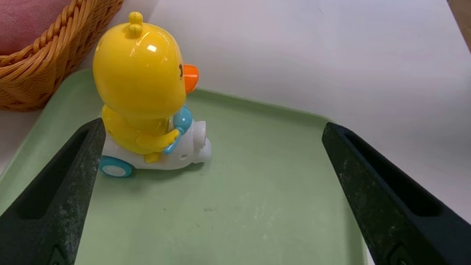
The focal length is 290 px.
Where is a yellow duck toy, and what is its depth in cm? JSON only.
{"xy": [145, 79], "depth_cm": 14.9}
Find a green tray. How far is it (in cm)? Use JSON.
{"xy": [234, 225], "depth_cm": 22.1}
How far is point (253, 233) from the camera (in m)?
0.22
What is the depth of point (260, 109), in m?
0.28
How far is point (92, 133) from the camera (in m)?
0.11
